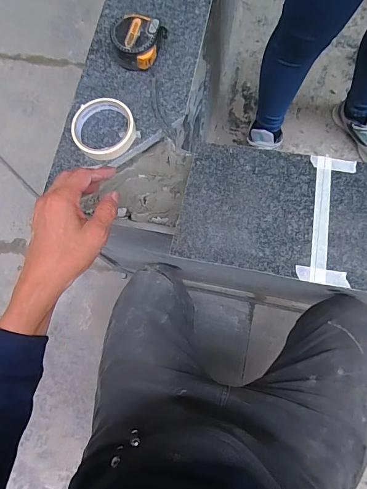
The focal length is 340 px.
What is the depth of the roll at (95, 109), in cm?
49.4
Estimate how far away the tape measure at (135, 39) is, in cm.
51.5
